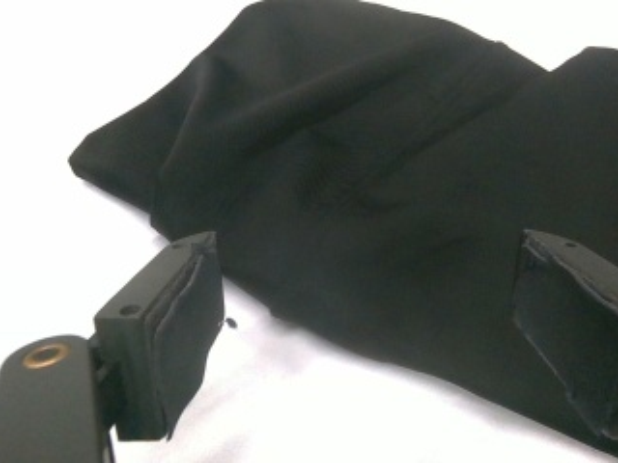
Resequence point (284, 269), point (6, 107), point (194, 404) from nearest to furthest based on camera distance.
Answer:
point (194, 404) < point (284, 269) < point (6, 107)

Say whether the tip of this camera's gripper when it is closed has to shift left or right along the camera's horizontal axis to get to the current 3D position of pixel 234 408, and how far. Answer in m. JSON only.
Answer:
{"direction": "left", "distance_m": 0.037}

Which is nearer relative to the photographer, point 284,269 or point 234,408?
point 234,408

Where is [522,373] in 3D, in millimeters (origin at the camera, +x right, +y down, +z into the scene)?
(69, 46, 132)

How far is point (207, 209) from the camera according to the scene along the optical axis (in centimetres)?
16.5

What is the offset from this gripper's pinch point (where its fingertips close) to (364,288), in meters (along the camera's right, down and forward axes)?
(0.005, 0.013, 0.036)

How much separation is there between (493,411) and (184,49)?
20.2 centimetres

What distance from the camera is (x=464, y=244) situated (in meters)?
0.167

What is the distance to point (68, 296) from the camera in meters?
0.139

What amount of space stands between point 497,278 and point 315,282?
0.237 feet

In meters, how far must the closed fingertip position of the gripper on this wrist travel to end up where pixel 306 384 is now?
0.049

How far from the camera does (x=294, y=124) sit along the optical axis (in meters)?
0.185

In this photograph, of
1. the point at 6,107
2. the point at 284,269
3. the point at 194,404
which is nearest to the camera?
the point at 194,404

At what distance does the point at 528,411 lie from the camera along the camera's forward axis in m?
0.128

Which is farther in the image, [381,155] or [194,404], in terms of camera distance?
[381,155]

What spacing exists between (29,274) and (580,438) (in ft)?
0.593

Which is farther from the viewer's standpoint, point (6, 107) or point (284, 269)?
point (6, 107)

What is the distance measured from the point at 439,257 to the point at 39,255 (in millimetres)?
143

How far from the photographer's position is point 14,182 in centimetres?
15.7

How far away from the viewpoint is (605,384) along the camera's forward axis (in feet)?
0.227

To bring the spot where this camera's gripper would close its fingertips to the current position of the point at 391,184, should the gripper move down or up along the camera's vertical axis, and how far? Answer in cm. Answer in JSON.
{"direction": "up", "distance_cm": 2.8}

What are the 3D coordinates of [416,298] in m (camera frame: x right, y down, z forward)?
(0.039, 0.024, 0.149)

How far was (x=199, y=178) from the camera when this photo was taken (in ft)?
0.551

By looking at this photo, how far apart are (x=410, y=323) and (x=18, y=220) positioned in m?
0.140

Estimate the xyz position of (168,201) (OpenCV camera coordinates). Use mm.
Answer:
(-53, -11, 161)

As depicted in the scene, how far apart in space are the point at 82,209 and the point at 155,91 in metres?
0.065

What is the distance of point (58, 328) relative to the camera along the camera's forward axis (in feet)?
0.438
